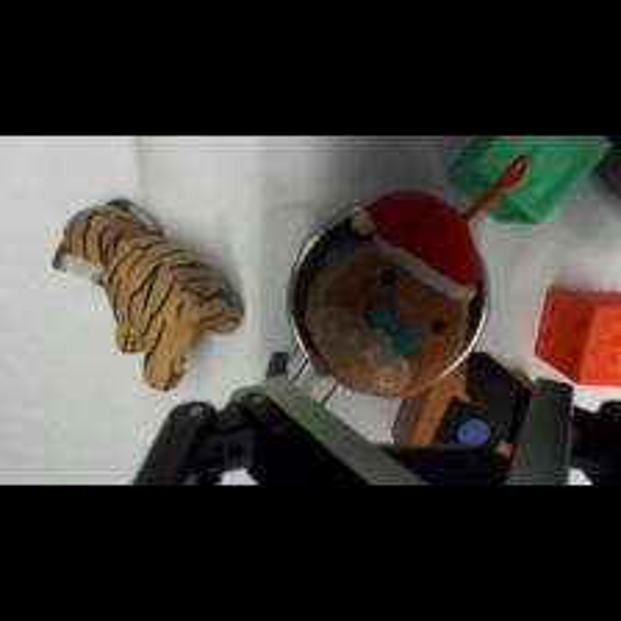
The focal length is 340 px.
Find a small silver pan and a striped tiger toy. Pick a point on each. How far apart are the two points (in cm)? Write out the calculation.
Small silver pan: pixel (336, 237), depth ≈ 21.6 cm
Striped tiger toy: pixel (159, 295), depth ≈ 20.7 cm
Gap in the image plane ≈ 11.7 cm
Depth gap = 21.6 - 20.7 = 0.9 cm
Total distance = sqrt(gap in the image plane^2 + depth gap^2) = sqrt(11.7^2 + 0.9^2) = 11.7 cm
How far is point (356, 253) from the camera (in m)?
0.20
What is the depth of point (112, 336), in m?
0.30
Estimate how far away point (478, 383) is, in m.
0.14
